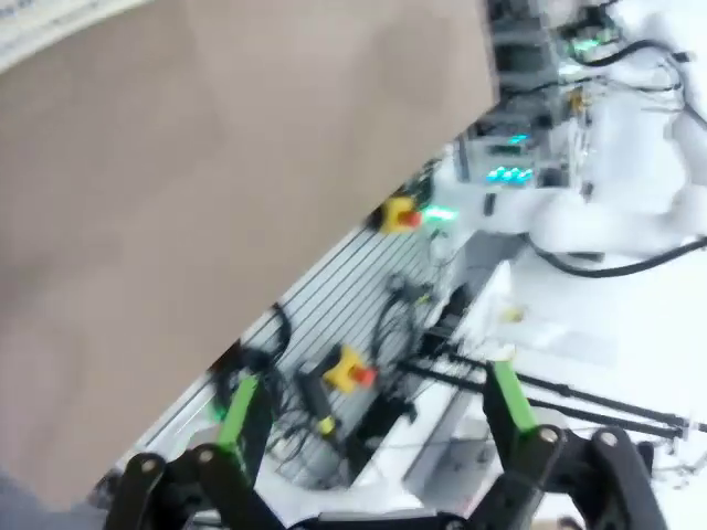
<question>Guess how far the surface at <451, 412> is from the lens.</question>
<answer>In camera coordinates, the surface at <451, 412> has a depth of 1.201 metres.</answer>
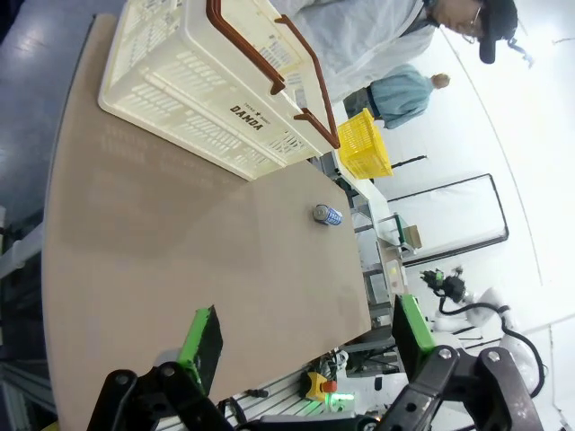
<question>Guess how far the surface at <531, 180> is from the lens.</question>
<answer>In camera coordinates, the surface at <531, 180> has a depth of 2.944 metres.</answer>
